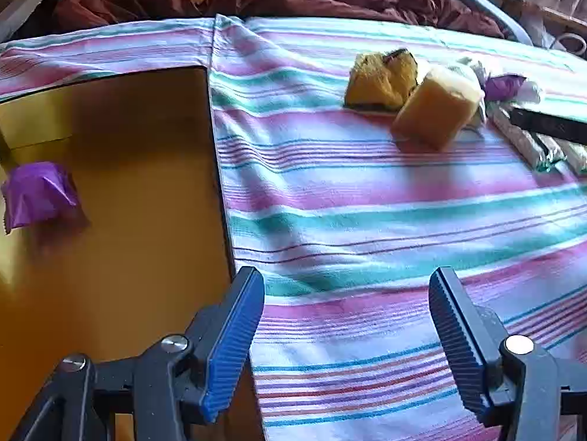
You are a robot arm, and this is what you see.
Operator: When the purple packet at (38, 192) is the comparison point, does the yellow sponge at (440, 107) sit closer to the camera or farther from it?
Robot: Farther.
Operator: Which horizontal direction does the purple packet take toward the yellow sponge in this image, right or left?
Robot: Right.
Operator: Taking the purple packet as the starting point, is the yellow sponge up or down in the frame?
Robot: Up.
